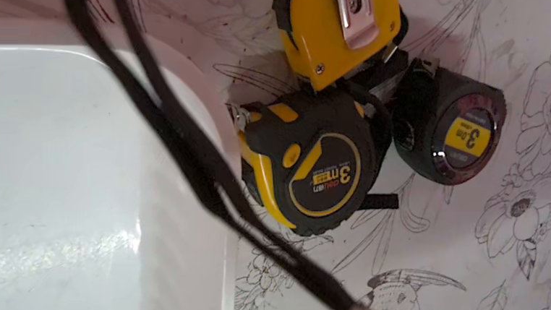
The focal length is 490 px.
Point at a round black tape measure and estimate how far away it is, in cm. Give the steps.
Location: (447, 110)
Edge pixels: (424, 176), (463, 75)
Size in the image = sqrt((463 - 424)**2 + (176 - 75)**2) = 108 px
Actual size ~ 5.4 cm
Depth = focal length * actual size / size in the image = 490 * 5.4 / 108 = 24.5 cm
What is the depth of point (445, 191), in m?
0.324
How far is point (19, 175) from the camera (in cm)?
18.9
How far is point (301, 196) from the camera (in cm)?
21.9
